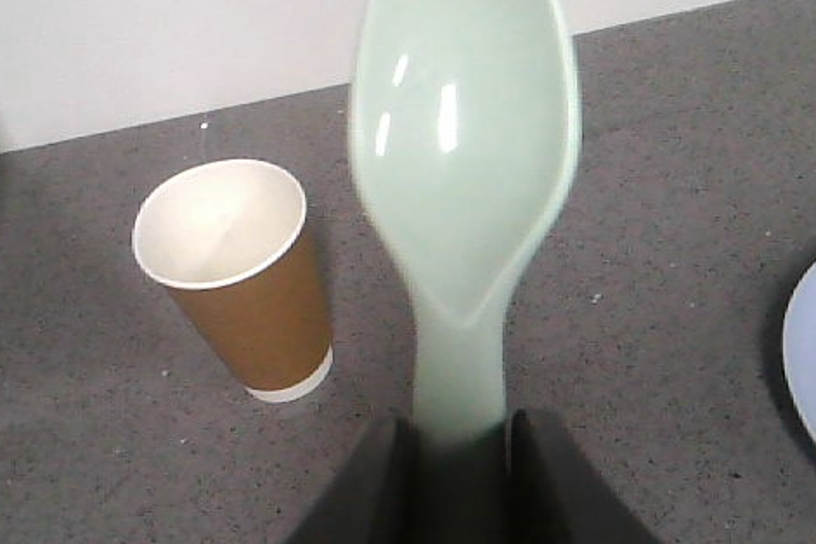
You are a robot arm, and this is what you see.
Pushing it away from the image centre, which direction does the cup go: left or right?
Left.
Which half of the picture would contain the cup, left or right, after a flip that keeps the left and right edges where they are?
Left.
